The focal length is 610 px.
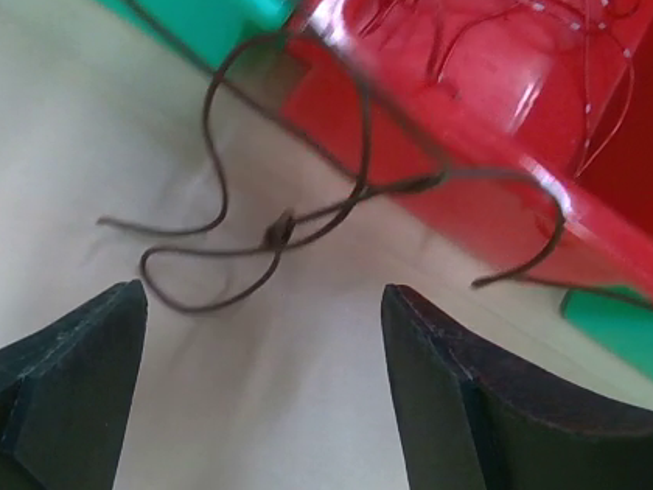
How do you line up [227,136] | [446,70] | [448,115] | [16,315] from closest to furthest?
[448,115] < [16,315] < [227,136] < [446,70]

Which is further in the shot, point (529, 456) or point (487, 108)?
point (487, 108)

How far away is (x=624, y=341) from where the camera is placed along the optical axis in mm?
211

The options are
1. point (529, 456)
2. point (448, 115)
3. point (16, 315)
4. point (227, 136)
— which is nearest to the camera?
point (529, 456)

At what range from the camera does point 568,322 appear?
221 millimetres

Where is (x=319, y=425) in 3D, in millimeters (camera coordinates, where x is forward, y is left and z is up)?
(193, 2, -57)

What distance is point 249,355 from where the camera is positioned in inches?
7.40

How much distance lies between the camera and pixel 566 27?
22.5 centimetres

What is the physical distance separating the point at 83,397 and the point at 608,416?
82mm

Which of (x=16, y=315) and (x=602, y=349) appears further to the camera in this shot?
(x=602, y=349)

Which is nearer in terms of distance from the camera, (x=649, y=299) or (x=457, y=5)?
(x=649, y=299)

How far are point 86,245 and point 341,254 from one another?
7.9 centimetres

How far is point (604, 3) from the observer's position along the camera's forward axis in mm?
231

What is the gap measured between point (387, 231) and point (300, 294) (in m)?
0.036

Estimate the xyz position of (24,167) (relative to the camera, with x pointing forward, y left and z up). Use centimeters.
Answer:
(17.1, 8.8, 2.3)

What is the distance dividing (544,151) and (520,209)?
0.290ft

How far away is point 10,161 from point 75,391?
99 millimetres

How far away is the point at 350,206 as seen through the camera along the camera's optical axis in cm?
19.4

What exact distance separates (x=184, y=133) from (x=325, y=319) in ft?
0.242

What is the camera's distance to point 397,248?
0.668 feet

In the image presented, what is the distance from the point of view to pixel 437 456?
0.337ft

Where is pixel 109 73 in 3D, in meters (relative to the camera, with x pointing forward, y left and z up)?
(0.180, 0.066, 0.052)

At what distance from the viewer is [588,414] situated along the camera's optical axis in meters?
0.072
